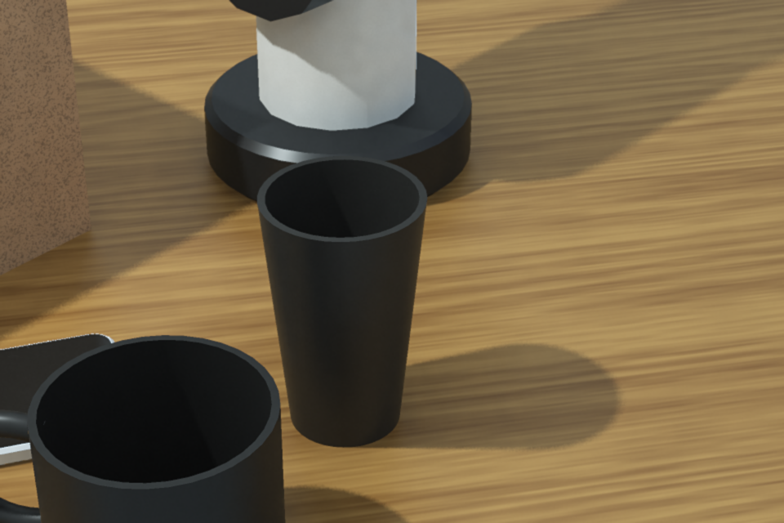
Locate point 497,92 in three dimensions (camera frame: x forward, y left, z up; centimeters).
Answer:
(94.3, -6.0, 9.6)

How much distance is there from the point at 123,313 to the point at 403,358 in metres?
0.156

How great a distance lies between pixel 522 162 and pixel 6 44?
281 mm

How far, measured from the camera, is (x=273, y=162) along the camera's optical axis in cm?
81.4

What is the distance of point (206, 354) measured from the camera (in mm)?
607

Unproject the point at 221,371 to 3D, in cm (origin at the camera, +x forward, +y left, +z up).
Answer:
(60.8, 6.2, -4.0)

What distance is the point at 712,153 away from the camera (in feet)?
2.899

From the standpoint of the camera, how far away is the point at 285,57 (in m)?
0.818

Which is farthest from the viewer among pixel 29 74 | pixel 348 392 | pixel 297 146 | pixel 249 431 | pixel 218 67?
pixel 218 67

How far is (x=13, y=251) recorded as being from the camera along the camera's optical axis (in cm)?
78.2

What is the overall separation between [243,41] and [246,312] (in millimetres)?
290

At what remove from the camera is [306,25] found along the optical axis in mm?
802

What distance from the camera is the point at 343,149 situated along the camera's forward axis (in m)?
0.813

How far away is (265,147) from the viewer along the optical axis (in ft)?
2.678

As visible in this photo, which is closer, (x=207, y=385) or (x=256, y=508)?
(x=256, y=508)

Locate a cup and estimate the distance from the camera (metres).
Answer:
[343, 290], 0.623 metres

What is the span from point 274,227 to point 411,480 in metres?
0.118

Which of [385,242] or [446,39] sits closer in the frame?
[385,242]
